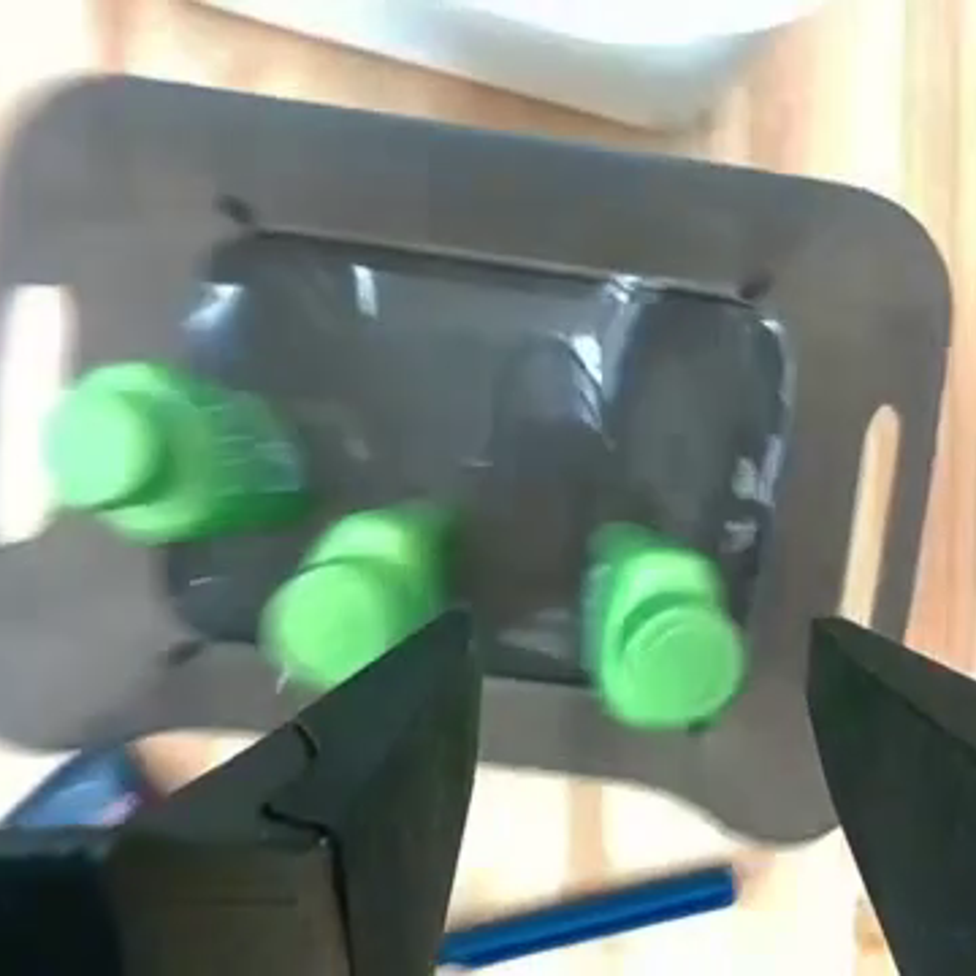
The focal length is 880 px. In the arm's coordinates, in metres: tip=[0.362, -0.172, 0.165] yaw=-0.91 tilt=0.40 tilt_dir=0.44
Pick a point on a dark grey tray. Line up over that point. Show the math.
Dark grey tray: pixel (885, 356)
Where the gripper would land: (583, 603)
Offset right in the picture ≈ 0.066 m
Offset up in the picture ≈ 0.052 m
Picture right, in the arm's axes = (cos(yaw), sin(yaw)) = (cos(-0.91), sin(-0.91)) = (0.614, -0.790)
Picture up, in the arm's axes = (-sin(yaw), cos(yaw)) = (0.790, 0.614)
Move = offset right × picture right + offset up × picture up = 0.066 × (0.614, -0.790) + 0.052 × (0.790, 0.614) = (0.082, -0.020) m
Target = tip + move = (0.362, -0.172) + (0.082, -0.020) = (0.444, -0.192) m
Length of the move = √(0.082² + (-0.020)²) = 0.084 m
Lined up already (within 0.02 m)? 0.084 ≥ 0.02, so no
